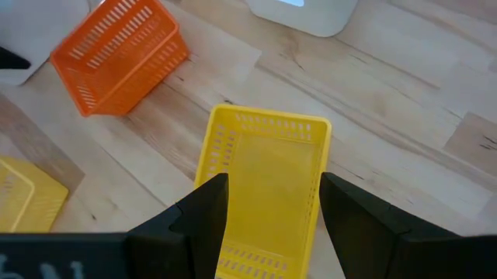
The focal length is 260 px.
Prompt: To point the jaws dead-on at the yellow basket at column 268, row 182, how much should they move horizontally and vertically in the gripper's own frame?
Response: right by 8mm and down by 83mm

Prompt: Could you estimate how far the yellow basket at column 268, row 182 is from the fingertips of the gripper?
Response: ~171mm

